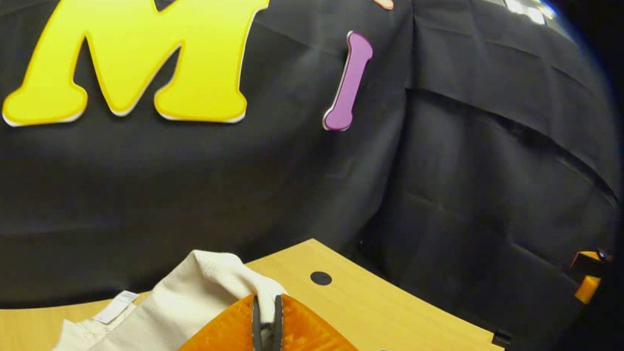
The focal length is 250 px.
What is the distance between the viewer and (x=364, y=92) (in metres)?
0.604

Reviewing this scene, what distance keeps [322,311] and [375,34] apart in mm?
759

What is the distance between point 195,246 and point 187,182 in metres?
0.147

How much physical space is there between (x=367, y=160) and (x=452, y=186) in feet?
1.120

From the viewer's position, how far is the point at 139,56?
21.5 cm

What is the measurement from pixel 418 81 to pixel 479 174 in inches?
16.71

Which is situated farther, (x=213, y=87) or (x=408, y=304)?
(x=408, y=304)

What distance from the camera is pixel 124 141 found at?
243 mm

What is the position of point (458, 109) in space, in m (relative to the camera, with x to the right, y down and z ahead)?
(0.531, -0.275, 0.731)

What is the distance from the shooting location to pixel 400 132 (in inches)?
31.78

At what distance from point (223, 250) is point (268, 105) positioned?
333 mm

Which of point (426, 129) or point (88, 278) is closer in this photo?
point (88, 278)

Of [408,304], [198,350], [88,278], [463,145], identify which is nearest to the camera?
[198,350]

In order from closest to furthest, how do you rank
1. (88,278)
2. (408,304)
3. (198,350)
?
1. (198,350)
2. (88,278)
3. (408,304)

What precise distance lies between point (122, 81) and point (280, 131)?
29.4cm

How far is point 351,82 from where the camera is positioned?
1.773 ft

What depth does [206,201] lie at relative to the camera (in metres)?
0.382

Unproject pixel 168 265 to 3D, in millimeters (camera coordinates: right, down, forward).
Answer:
(-254, 183, 354)

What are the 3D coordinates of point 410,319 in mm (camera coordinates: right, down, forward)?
(241, 354, 428)

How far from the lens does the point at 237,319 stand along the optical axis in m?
0.094

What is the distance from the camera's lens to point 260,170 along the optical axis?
45.3 centimetres

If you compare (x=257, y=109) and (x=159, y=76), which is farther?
(x=257, y=109)

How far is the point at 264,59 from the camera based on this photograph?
36.6 cm
